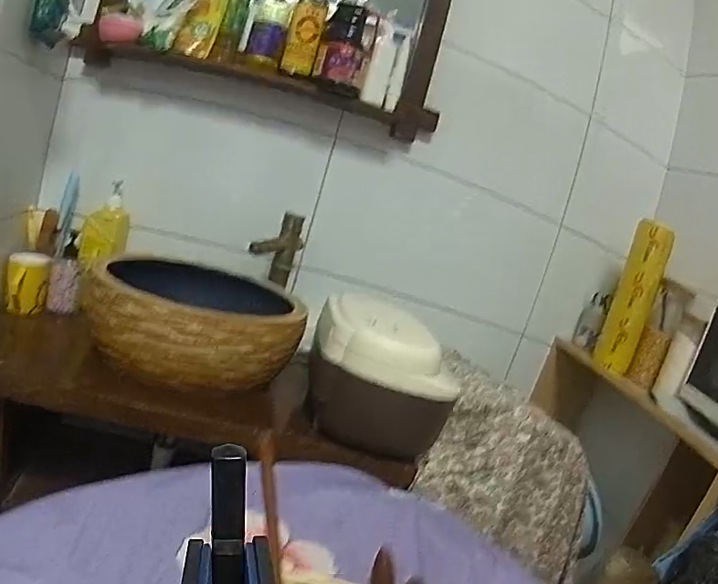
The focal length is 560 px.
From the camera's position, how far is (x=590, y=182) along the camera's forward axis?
4.387ft

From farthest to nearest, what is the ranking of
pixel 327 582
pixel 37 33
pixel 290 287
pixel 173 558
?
pixel 290 287, pixel 37 33, pixel 173 558, pixel 327 582

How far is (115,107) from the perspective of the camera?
1057mm

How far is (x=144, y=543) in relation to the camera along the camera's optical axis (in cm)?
45.4

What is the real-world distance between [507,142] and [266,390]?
809mm

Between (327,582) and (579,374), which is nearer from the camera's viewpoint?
(327,582)

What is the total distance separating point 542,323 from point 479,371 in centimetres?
30.8

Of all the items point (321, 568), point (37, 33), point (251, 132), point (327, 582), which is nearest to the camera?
point (327, 582)

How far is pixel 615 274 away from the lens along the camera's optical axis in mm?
1409

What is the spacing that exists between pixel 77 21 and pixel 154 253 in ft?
1.732

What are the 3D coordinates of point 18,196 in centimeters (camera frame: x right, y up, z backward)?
(-63.2, 21.2, -92.9)

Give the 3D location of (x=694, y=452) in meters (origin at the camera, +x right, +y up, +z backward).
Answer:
(0.790, -0.305, -1.085)

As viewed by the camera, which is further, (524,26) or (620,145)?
(620,145)

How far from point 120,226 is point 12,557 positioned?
80.5 centimetres

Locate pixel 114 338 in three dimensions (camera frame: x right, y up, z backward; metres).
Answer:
(-0.364, -0.063, -0.784)

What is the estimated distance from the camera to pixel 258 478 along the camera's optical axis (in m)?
0.607

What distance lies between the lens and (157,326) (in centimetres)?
76.1

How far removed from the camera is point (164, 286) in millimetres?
1026

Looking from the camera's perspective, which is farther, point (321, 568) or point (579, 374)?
point (579, 374)

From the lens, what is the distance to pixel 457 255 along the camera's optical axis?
1302mm

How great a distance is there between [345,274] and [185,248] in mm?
352

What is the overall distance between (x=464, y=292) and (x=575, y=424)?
518 millimetres

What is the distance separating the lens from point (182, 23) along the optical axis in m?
0.975
